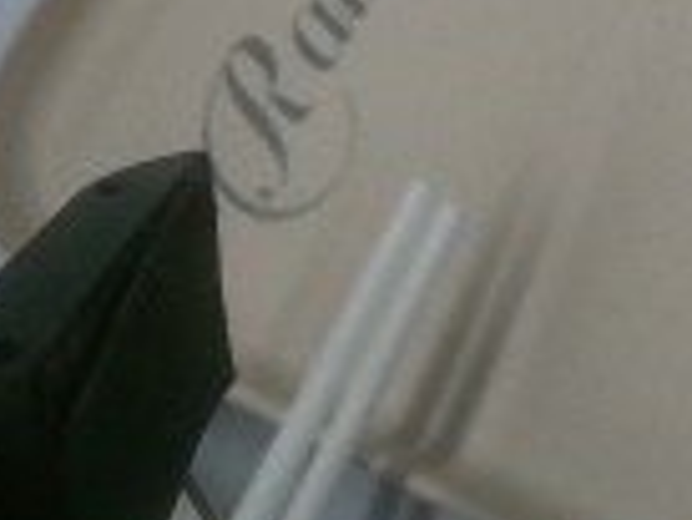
Q: What's the range from the camera to the white chopsticks located at (320, 431)? Reply in plain English.
A: Its depth is about 7.2 inches.
Q: What's the range from the camera to pixel (113, 83)? Reply in plain English.
A: Its depth is about 8.3 inches.
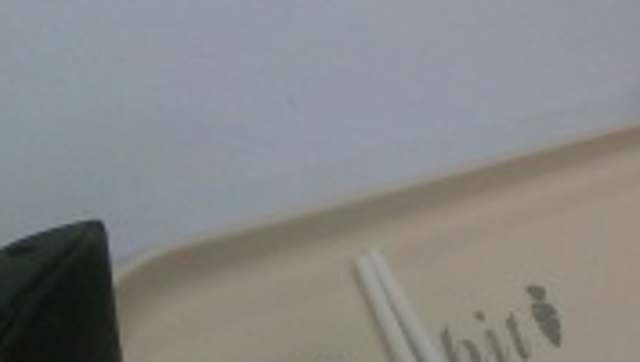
Q: What's the range from the camera to pixel (348, 211)? Reply in plain English.
A: Its depth is about 8.2 inches.
Q: What's the range from the camera to pixel (479, 66)? Reply in plain English.
A: Its depth is about 11.7 inches.
